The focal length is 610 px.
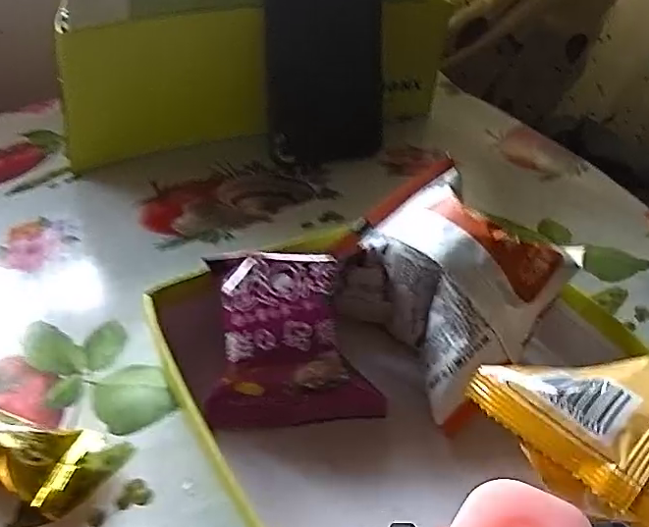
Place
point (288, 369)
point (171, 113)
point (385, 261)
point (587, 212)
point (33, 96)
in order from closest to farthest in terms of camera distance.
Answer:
point (288, 369) → point (385, 261) → point (587, 212) → point (171, 113) → point (33, 96)

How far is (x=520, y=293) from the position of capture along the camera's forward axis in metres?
0.200

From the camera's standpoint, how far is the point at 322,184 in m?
0.363

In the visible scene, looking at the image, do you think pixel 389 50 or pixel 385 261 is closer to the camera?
pixel 385 261

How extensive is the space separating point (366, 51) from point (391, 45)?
4.5 centimetres

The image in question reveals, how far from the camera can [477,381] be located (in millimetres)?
169

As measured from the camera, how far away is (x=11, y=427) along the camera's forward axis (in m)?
0.185

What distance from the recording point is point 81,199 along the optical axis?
35.1 cm

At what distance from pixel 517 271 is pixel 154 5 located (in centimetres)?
27.6

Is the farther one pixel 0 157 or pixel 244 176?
pixel 0 157

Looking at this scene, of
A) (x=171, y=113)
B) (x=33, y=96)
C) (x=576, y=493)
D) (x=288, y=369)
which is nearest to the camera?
(x=576, y=493)

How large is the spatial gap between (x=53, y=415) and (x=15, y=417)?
0.024 meters

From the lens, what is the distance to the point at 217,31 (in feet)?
1.190

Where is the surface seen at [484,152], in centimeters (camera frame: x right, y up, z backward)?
(11.0, 8.1, -41.6)

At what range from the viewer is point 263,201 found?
34.3 centimetres

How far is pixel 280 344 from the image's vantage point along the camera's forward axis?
0.652 ft

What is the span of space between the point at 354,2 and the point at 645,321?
10.29 inches

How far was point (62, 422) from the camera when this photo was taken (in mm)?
214

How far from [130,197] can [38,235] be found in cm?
5.9

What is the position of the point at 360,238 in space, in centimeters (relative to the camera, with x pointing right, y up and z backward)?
(1.5, 1.0, -24.7)

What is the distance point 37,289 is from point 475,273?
0.698ft

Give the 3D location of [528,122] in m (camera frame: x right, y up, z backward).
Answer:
(0.264, 0.200, -0.774)

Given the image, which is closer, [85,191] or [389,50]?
[85,191]
